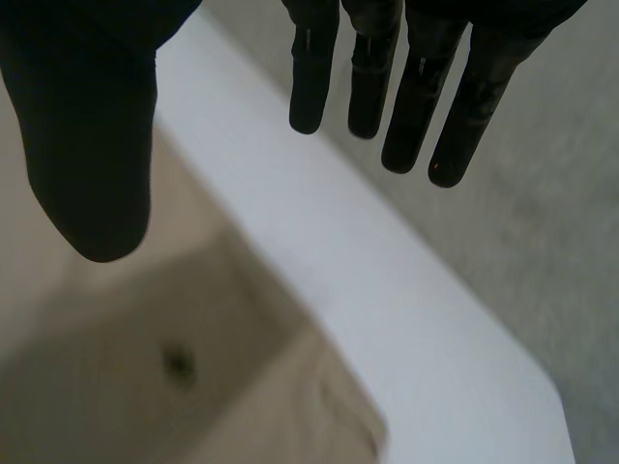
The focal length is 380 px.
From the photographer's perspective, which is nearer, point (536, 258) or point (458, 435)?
point (458, 435)

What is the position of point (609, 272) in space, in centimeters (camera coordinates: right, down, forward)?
(45.3, 6.5, 56.3)

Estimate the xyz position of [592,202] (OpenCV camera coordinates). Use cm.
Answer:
(42.0, -3.9, 55.3)

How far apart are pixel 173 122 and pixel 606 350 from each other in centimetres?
70.9

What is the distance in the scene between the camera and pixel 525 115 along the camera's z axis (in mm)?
564

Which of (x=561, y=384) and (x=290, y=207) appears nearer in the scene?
(x=290, y=207)

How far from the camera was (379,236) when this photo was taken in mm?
562

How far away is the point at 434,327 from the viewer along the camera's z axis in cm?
48.1

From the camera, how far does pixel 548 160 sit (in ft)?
1.853

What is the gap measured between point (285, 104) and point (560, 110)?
1.440 ft

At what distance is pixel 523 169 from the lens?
582mm

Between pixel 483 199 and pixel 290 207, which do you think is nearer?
pixel 290 207

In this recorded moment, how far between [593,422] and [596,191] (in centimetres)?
38.4

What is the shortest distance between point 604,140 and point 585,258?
17.5 centimetres

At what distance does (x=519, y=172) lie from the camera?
58.6 centimetres

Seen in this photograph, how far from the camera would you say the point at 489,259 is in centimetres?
63.5

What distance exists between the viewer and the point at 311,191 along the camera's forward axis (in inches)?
20.12

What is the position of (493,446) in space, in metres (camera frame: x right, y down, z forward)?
(0.200, 0.232, 0.402)

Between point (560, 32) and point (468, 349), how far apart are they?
455 mm

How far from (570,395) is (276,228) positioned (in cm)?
59.1

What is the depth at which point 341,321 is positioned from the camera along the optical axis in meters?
0.374
